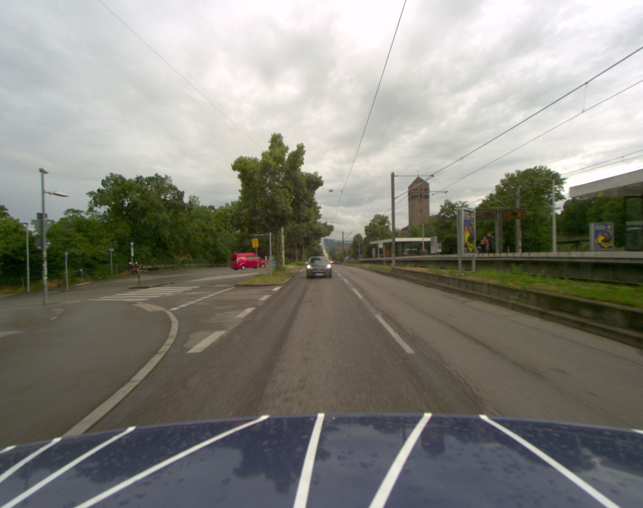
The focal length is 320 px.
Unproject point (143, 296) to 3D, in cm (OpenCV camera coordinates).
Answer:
(-919, 219, 1618)

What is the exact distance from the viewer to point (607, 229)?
22196 millimetres

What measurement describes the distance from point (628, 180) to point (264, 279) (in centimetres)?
1714

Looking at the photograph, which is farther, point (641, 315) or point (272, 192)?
point (272, 192)

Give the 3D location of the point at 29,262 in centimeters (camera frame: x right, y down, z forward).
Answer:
(-2594, 75, 2799)

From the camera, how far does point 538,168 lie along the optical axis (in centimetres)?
4840

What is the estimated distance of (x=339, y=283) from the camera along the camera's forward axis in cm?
1691

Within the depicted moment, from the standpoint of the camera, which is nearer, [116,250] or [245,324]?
[245,324]

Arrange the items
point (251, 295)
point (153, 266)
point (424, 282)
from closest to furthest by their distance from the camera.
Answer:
point (251, 295), point (424, 282), point (153, 266)

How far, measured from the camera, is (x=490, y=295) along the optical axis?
928 centimetres

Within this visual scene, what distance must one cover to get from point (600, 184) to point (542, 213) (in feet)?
143

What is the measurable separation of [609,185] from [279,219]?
2026cm

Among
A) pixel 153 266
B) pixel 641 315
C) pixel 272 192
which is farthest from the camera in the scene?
pixel 153 266

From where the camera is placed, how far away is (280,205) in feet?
78.6

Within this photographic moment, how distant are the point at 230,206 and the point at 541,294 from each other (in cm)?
2183

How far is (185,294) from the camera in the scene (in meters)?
15.7

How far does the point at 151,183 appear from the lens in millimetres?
46030

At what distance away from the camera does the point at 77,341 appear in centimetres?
668

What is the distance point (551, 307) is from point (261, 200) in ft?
67.7

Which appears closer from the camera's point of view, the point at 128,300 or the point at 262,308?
the point at 262,308

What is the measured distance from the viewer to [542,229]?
51.3 meters

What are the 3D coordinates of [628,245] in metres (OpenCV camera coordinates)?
(12.87, -0.37, 13.28)

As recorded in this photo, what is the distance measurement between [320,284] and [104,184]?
133ft
